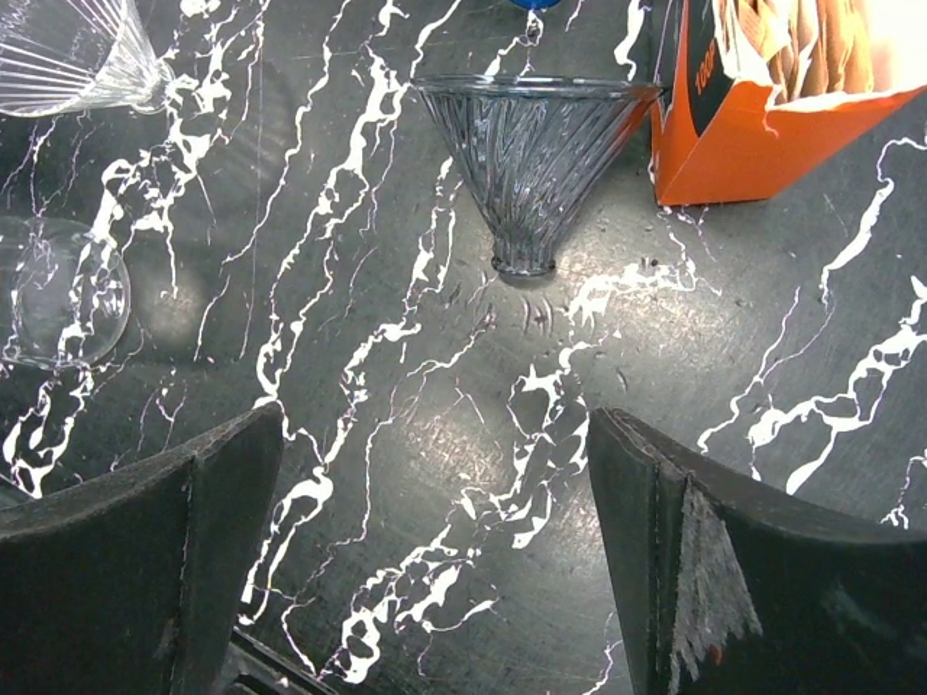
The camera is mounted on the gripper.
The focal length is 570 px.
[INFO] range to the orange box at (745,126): 177 mm
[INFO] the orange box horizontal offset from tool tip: 98 mm to the right
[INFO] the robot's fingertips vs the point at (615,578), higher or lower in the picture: higher
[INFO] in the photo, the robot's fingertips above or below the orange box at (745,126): below
